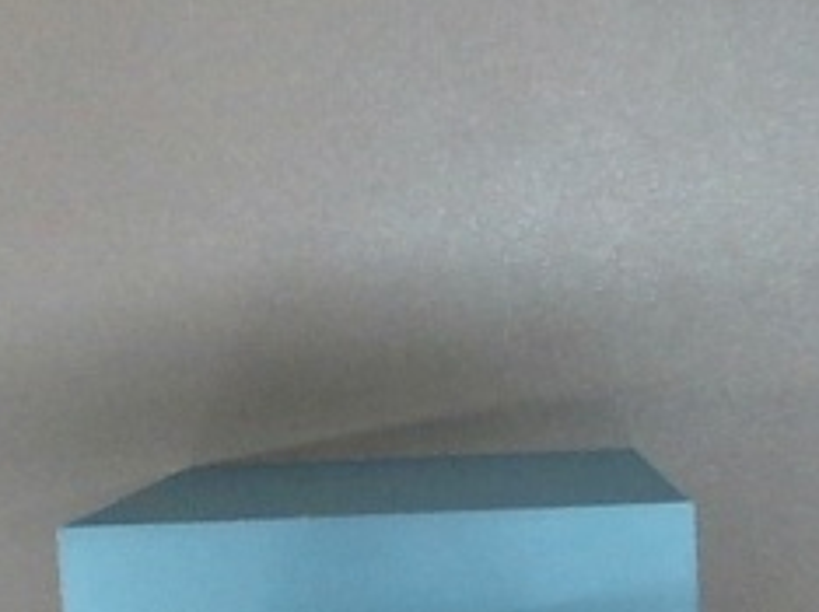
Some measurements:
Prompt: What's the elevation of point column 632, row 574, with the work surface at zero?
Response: 79 millimeters

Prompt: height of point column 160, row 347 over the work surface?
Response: 0 millimeters

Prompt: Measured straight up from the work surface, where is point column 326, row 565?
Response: 77 millimeters

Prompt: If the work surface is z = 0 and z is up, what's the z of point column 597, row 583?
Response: 79 millimeters

